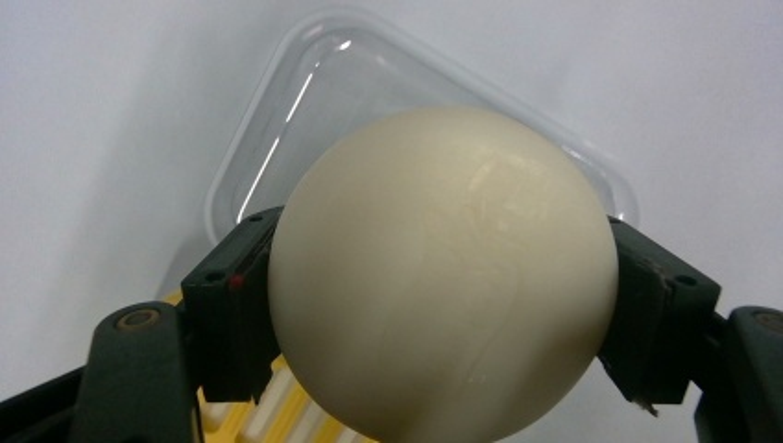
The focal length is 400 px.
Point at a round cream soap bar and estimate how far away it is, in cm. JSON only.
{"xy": [444, 263], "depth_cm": 6.9}
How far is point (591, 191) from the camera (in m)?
0.08
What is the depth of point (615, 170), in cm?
14.6
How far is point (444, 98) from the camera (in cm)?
14.5
